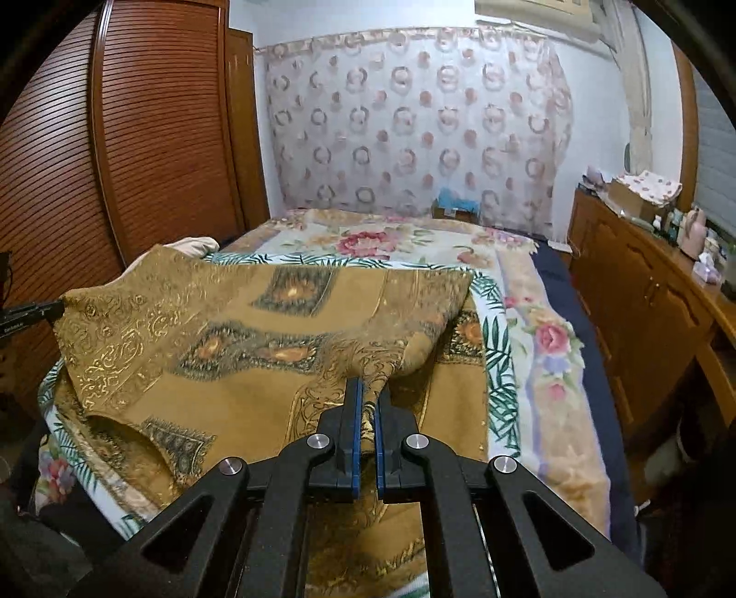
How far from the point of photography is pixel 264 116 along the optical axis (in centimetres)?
180.5

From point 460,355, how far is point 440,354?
2.0cm

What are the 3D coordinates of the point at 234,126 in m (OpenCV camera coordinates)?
(-0.657, -0.939, 1.083)

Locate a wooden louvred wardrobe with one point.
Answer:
(114, 151)

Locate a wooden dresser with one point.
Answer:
[644, 295]

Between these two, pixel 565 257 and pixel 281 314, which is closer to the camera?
pixel 281 314

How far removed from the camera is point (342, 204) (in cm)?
212.7

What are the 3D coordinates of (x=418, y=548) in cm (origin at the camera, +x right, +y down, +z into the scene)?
(3.2, 14.0, 12.5)

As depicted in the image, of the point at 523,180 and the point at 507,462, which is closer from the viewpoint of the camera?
the point at 507,462

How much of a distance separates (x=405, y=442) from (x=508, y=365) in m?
0.212

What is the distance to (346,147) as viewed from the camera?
1844 millimetres

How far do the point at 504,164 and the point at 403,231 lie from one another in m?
1.045

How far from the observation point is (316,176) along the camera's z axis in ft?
6.722

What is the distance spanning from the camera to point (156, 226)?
87.0 centimetres

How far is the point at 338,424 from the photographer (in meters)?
0.088

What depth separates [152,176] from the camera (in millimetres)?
776

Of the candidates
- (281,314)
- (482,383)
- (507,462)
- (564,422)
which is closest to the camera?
(507,462)

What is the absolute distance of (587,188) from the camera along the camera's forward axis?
1.329 m

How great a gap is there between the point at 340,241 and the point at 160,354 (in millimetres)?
1023
